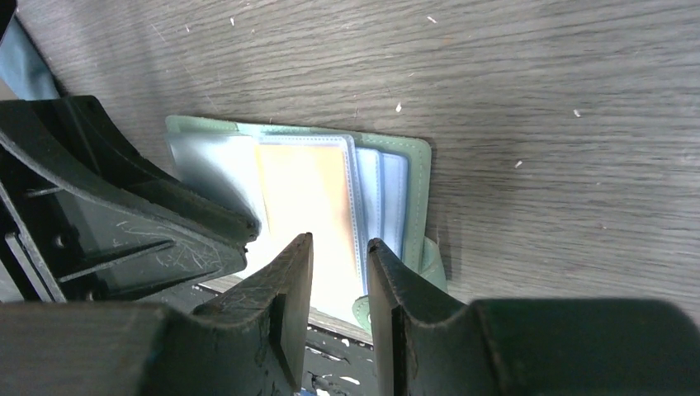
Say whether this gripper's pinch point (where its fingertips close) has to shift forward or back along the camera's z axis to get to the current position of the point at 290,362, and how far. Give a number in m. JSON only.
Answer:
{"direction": "back", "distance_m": 0.061}

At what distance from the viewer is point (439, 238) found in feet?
0.496

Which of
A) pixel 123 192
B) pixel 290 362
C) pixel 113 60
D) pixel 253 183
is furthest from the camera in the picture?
pixel 113 60

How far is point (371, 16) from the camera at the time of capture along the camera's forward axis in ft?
0.441

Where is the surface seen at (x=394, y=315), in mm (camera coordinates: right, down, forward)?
(10, 22, 71)

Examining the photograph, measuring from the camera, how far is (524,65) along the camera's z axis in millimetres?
114

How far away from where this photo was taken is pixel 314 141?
0.156 m

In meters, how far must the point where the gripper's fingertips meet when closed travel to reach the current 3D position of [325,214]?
0.021

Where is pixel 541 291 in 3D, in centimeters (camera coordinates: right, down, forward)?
(7.5, 3.4, 13.6)

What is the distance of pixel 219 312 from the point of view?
71mm

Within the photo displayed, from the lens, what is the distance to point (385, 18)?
0.132 metres

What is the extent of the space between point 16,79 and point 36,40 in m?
0.034

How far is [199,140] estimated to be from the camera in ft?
0.657

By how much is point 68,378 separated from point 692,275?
0.153 m

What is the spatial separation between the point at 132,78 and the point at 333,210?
171mm

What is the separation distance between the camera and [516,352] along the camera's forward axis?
0.031m

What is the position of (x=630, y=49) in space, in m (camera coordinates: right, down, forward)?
(0.080, -0.043, 0.099)

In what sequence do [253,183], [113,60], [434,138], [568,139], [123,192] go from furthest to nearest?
[113,60]
[253,183]
[123,192]
[434,138]
[568,139]

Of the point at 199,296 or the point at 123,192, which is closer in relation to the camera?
the point at 123,192

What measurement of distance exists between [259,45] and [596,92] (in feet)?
0.448

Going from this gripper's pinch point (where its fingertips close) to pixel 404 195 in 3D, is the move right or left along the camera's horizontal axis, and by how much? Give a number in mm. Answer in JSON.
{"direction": "right", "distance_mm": 27}

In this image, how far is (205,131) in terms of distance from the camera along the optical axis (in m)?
0.201

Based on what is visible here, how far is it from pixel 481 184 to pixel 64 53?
1.006ft

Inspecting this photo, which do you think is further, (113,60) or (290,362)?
(113,60)

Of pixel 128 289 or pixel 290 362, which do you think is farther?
pixel 128 289

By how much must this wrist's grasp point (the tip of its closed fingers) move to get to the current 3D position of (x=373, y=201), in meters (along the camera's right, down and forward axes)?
(0.015, -0.018, 0.000)

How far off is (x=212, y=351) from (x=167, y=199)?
0.166 meters
